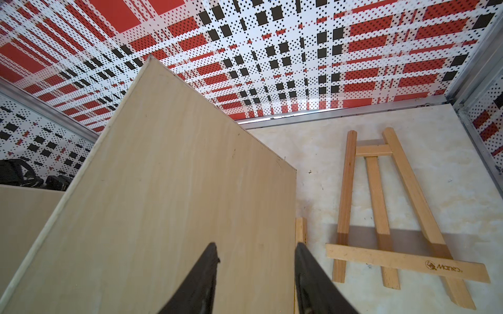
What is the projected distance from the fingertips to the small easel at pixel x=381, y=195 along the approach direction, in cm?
20.3 centimeters
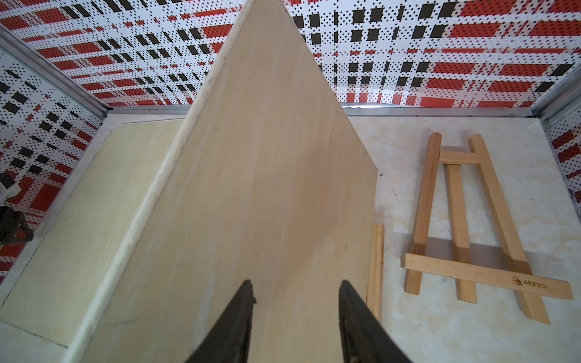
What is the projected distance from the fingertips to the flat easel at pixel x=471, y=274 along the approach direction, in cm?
13.7 centimeters
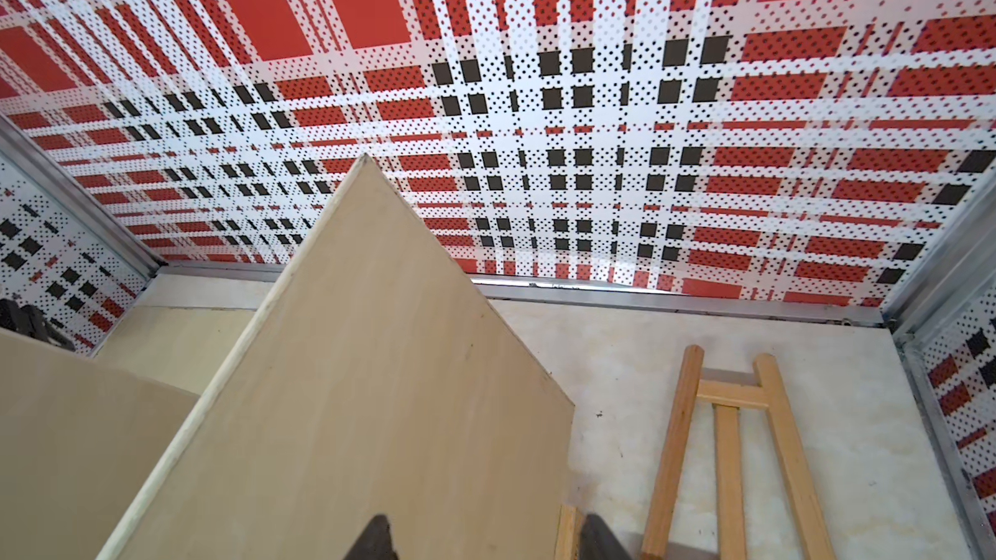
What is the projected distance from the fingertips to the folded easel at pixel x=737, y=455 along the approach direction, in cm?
23.8 centimeters
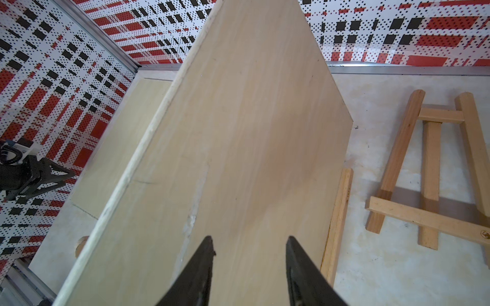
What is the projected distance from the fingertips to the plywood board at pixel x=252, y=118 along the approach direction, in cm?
8.6 centimeters
